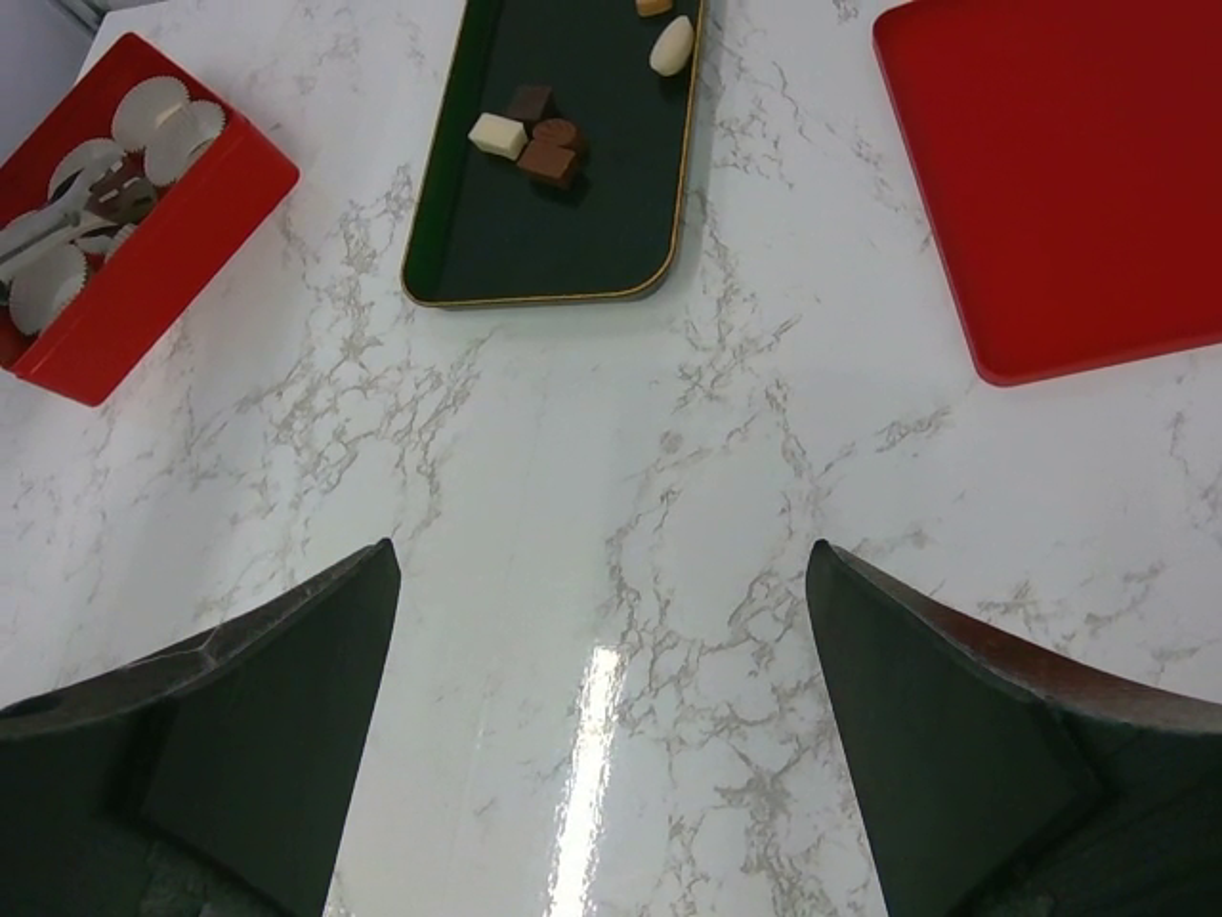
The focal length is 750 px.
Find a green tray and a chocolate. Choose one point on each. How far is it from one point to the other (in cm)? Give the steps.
Green tray: at (499, 239), depth ≈ 48.8 cm
Chocolate: at (548, 163), depth ≈ 47.2 cm
Difference across the image ≈ 5.5 cm
Depth difference = 48.8 - 47.2 = 1.6 cm
Straight-line distance = √(difference across the image² + depth difference²) = √(5.5² + 1.6²) = 5.7 cm
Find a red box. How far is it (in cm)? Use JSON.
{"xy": [128, 304], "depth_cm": 53.8}
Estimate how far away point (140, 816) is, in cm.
6.9
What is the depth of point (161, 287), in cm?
54.8
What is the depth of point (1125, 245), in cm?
36.1
